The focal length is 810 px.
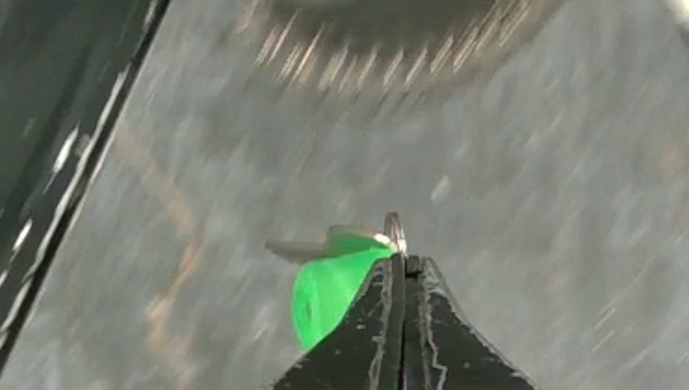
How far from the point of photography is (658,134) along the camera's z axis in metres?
0.524

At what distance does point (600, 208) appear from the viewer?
1.567ft

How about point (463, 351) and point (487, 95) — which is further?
point (487, 95)

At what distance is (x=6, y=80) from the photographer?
0.324 m

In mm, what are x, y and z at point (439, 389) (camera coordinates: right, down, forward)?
(11, 21, 87)

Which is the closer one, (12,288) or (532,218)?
(12,288)

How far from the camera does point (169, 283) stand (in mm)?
337

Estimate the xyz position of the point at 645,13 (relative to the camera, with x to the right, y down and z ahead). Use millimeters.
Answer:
(214, -128, 550)

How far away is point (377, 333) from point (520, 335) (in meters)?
0.333

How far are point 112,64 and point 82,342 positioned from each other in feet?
0.379

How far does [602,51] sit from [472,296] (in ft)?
0.682

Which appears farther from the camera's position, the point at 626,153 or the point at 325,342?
the point at 626,153

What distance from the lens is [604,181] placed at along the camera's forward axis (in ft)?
1.591

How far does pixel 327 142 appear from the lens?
0.392 m

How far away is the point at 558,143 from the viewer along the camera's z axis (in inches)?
18.61

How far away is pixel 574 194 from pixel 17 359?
1.023 ft

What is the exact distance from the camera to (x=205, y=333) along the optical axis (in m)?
0.339
